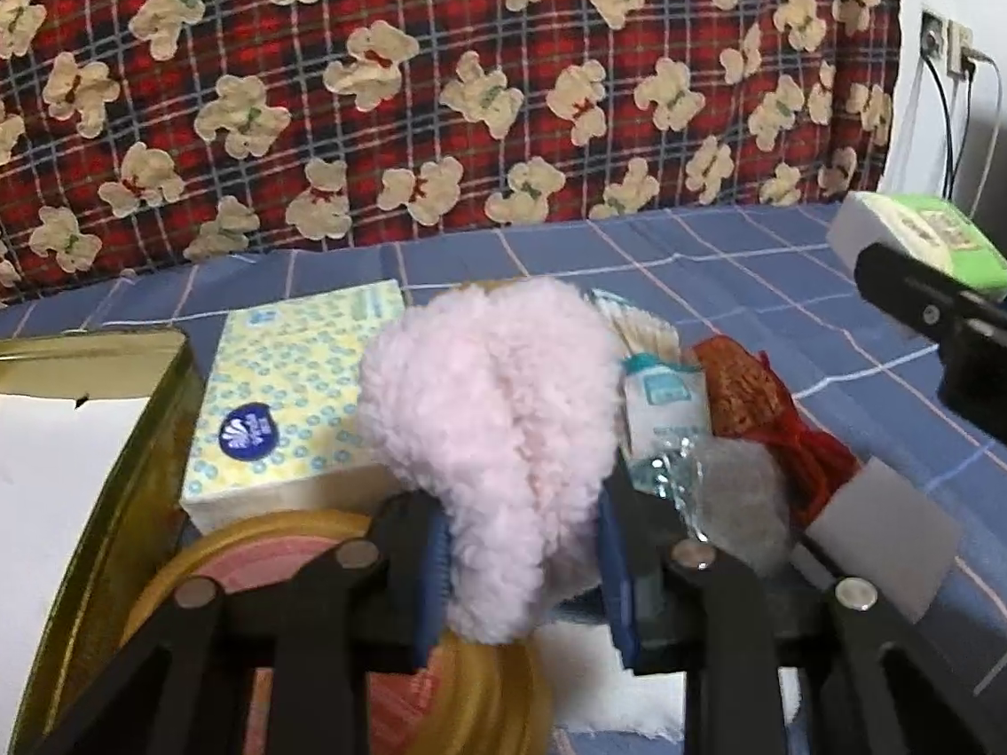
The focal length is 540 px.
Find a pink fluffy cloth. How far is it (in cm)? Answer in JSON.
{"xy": [489, 398], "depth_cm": 10.1}
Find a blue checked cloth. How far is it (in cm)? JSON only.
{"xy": [755, 274], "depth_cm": 41.4}
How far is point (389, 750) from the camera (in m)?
0.081
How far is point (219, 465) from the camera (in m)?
0.153
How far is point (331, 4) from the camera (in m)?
0.343
